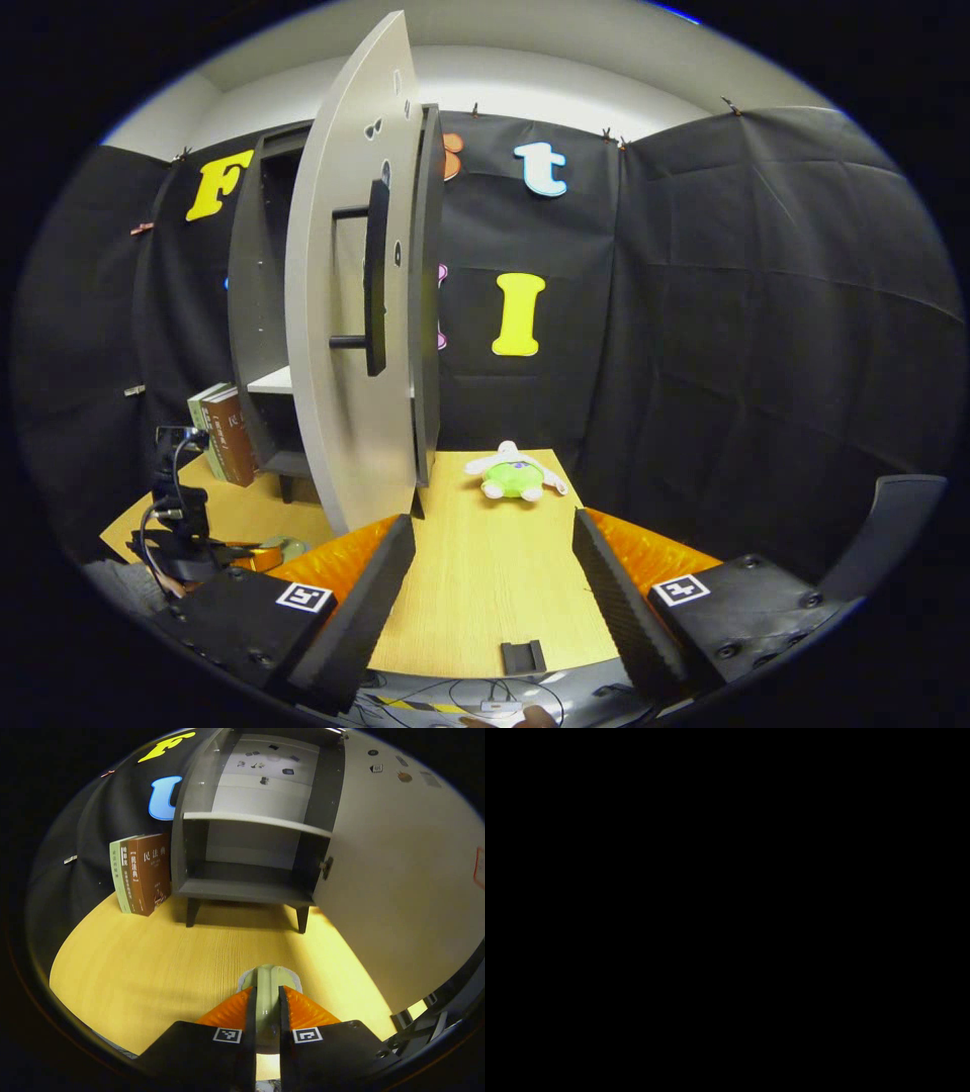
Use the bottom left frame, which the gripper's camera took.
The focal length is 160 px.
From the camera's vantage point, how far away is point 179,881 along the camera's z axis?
0.363m

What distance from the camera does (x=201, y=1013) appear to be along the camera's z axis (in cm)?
22.2

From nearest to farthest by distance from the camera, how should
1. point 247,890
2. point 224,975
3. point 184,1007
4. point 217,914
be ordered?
point 184,1007 → point 224,975 → point 247,890 → point 217,914

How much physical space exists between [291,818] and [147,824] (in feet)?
2.171

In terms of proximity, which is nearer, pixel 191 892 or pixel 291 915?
pixel 191 892

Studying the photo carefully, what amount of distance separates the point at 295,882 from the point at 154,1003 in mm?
513

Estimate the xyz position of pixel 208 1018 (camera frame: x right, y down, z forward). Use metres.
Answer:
(-0.024, 0.075, 0.077)

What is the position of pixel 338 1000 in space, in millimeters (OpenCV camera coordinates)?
(199, 225, 250)

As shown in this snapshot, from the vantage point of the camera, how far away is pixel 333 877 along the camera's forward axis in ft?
0.998

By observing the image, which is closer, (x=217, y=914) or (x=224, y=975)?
(x=224, y=975)

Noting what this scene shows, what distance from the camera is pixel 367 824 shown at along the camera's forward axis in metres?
0.183

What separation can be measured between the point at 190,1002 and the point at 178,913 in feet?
1.001

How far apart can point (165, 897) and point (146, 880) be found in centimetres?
12.7

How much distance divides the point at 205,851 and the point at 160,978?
48.8 centimetres

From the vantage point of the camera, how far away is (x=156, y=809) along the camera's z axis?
21.60 inches

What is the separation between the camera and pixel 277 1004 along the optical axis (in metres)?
0.099

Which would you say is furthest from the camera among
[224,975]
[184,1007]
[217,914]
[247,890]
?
[217,914]

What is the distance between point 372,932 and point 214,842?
0.574m

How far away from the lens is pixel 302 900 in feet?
1.244

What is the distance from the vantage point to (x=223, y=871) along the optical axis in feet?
1.588

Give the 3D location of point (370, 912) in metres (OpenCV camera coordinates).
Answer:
(0.198, 0.005, 0.196)

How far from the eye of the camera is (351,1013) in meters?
0.215

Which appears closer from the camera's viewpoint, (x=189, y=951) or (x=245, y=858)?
(x=189, y=951)
